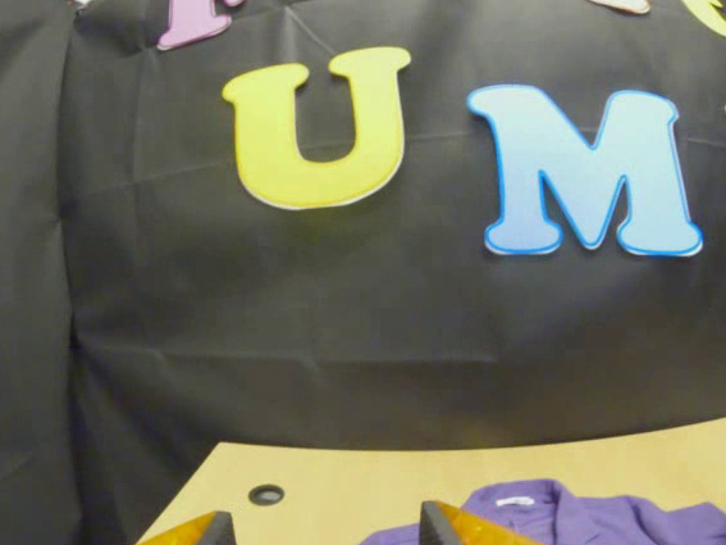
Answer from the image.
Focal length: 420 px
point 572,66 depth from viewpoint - 24.4 inches
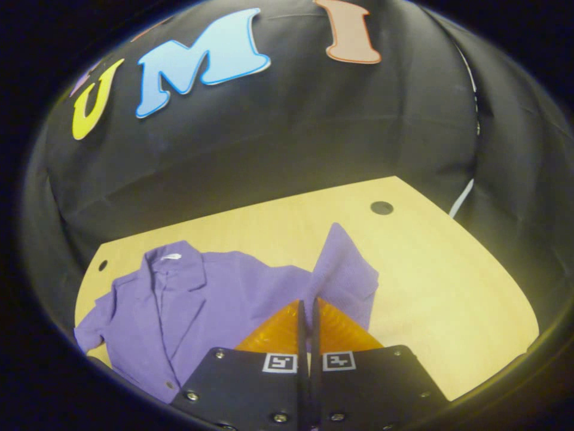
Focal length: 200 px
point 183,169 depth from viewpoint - 16.3 inches
